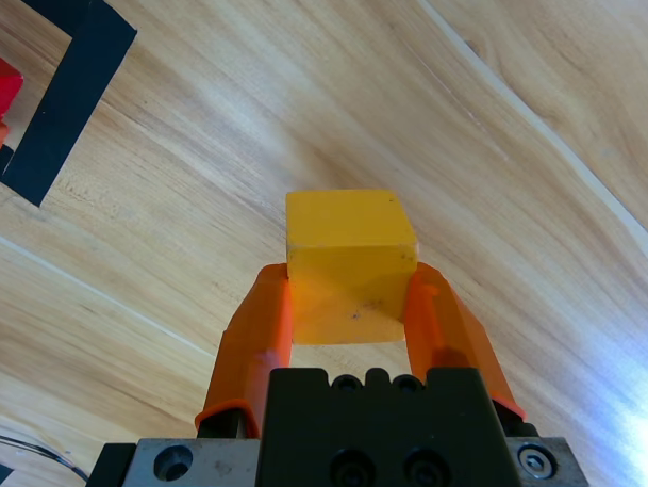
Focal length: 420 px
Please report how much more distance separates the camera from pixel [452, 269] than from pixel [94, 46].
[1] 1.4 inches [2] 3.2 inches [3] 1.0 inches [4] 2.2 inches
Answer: 4
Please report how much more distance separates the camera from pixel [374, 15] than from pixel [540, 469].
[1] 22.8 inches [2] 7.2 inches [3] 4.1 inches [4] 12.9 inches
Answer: 3
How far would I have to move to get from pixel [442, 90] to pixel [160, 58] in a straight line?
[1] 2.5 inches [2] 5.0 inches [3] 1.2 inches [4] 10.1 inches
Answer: 2
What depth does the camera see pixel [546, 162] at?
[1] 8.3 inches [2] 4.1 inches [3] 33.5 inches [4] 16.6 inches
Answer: 1
